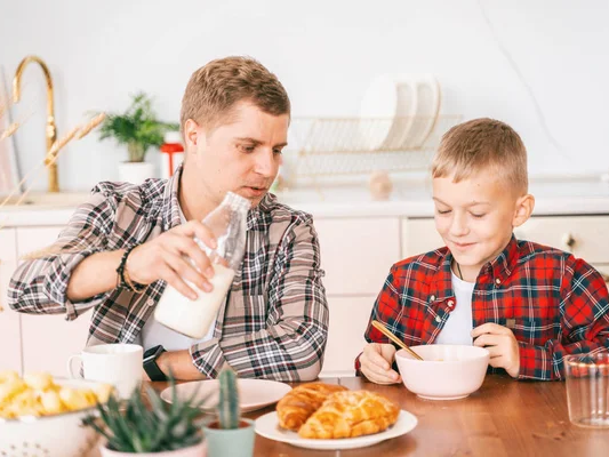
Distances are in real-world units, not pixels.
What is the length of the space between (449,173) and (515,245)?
214 mm

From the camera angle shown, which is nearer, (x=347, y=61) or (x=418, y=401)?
(x=418, y=401)

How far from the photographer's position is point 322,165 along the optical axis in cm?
349

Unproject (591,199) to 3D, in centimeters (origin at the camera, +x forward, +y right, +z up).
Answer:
(287, 87, 9)

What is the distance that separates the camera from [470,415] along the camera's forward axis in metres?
1.34

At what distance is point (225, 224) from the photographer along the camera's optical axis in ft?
4.46

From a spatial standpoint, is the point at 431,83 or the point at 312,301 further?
the point at 431,83

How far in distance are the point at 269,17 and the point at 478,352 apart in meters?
2.21

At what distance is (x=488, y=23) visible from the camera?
3413mm

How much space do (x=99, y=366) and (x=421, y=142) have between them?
2272mm

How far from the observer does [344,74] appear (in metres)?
3.45

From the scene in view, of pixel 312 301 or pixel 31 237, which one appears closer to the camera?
pixel 312 301

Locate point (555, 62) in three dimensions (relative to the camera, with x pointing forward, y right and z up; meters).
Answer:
(3.43, 0.91, 0.60)

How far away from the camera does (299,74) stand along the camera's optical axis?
346cm

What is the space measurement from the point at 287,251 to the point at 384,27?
1771 mm

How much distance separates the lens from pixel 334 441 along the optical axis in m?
1.16

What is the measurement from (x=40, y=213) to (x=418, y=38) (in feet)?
4.83

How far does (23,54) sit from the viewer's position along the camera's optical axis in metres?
3.48

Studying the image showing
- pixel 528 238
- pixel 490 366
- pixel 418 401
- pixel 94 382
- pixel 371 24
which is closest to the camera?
pixel 94 382

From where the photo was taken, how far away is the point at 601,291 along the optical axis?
172 cm

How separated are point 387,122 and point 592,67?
80cm

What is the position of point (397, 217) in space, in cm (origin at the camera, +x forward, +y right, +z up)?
(293, 29, 3)

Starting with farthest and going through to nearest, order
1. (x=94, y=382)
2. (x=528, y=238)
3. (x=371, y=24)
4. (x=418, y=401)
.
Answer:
(x=371, y=24)
(x=528, y=238)
(x=418, y=401)
(x=94, y=382)
